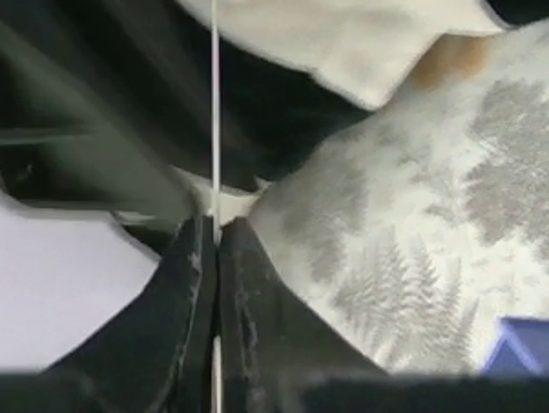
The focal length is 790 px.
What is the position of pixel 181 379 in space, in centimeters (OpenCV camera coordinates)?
(-0.9, 1.6, 7.5)

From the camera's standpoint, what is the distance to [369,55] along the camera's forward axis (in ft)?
1.45

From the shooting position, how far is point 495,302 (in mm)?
430

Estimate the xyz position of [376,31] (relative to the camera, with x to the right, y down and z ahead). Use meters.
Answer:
(0.056, -0.097, 0.433)

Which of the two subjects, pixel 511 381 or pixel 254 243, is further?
pixel 254 243

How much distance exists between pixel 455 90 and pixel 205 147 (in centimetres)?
31.1

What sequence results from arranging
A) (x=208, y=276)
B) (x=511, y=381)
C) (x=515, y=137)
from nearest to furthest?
(x=511, y=381) < (x=208, y=276) < (x=515, y=137)

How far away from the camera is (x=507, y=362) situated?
31.2 centimetres

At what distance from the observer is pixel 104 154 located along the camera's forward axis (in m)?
0.20

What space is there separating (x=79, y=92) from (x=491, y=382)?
17.2 cm

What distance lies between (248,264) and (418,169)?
40.0 cm

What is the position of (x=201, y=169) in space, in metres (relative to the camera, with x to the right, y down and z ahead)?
(-0.018, -0.009, 0.191)

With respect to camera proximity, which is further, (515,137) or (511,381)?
(515,137)

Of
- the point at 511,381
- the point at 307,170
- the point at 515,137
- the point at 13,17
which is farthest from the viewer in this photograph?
the point at 307,170

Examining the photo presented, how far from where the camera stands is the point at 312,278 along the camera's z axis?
2.030ft

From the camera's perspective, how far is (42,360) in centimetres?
92.9

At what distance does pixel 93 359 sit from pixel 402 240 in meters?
0.44

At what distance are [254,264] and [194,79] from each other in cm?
9.4

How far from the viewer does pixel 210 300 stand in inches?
3.96

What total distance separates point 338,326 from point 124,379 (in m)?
0.51

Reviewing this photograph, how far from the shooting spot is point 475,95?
45.3cm

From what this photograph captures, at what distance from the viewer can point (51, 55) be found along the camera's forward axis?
0.631 feet

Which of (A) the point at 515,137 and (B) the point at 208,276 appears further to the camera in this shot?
(A) the point at 515,137
